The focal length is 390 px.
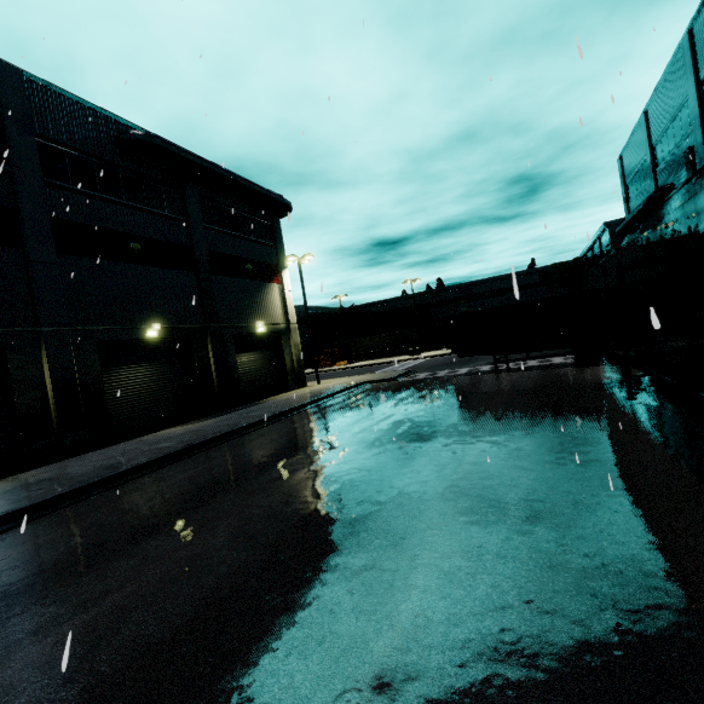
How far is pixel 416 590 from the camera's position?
413 cm

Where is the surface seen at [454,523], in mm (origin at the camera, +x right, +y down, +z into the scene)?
(1458, 2439, 5449)

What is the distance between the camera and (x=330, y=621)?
12.8 ft

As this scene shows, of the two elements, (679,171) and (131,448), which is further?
(679,171)

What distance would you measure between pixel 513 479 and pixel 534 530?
1.75 metres

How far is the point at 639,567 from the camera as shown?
387cm

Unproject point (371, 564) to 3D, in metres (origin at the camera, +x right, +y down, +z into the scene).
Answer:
(0.25, 2.64, 4.78)

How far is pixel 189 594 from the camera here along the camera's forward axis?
483 cm

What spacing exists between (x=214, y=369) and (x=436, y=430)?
1483cm

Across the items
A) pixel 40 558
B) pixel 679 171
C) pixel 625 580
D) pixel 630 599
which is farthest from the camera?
pixel 679 171

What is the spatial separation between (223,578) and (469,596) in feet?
10.3

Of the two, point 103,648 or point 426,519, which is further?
point 426,519

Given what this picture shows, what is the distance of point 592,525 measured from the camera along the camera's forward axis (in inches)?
188

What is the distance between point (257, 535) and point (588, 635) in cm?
461

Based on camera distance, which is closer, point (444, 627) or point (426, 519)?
point (444, 627)

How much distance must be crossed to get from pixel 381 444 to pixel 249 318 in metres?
17.3

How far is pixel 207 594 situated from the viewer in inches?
188

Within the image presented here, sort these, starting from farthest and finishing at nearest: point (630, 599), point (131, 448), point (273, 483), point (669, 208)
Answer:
point (131, 448), point (273, 483), point (669, 208), point (630, 599)

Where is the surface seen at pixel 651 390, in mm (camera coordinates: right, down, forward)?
(9013, 1160, 11376)

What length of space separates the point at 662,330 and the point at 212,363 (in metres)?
20.2

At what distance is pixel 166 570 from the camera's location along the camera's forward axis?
5.54 meters

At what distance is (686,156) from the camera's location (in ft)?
66.2

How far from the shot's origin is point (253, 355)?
84.2 ft
